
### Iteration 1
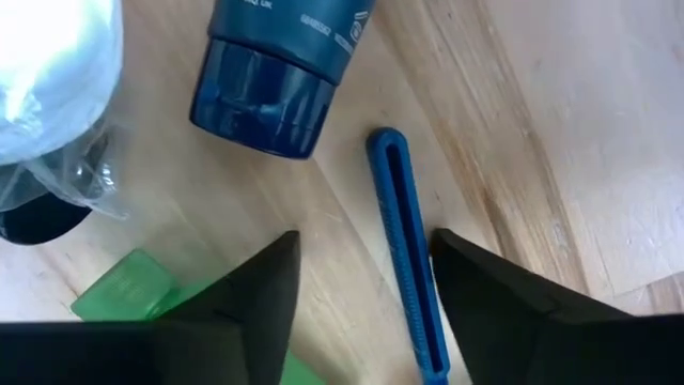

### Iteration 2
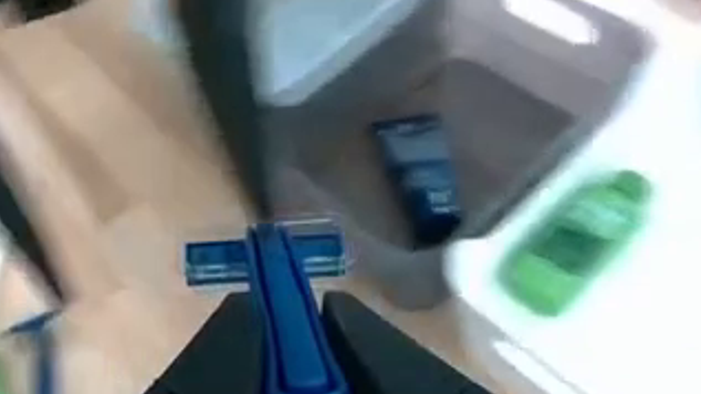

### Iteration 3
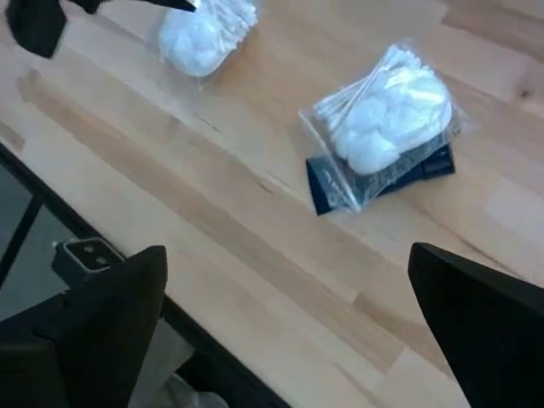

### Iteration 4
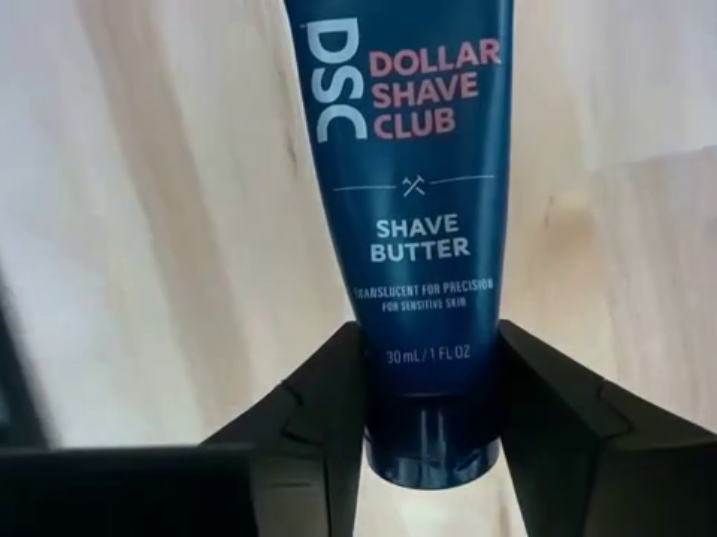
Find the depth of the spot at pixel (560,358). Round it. 9 centimetres
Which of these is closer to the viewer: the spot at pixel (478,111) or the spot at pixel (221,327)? the spot at pixel (478,111)
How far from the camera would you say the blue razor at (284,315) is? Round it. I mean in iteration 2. 10 centimetres
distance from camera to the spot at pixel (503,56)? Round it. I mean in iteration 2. 51 centimetres
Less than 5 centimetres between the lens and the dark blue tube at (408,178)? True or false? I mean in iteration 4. false
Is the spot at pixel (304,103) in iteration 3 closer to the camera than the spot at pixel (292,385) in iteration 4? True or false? false
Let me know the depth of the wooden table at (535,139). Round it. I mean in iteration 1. 9 centimetres
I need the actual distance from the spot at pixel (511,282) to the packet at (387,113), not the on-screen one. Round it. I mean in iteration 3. 18 centimetres
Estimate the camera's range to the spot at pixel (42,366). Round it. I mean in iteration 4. 21 centimetres
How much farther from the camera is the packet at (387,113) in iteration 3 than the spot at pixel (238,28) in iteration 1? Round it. 18 centimetres
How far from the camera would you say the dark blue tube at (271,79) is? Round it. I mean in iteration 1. 7 centimetres
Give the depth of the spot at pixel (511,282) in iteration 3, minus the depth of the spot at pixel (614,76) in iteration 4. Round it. -7 centimetres
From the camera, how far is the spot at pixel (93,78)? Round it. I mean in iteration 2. 55 centimetres
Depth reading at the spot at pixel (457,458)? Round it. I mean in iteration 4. 9 centimetres
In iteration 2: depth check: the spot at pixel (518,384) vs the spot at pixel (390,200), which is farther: the spot at pixel (390,200)
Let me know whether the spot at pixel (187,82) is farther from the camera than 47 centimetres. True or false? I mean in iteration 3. false
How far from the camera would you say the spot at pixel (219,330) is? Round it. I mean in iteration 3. 32 centimetres
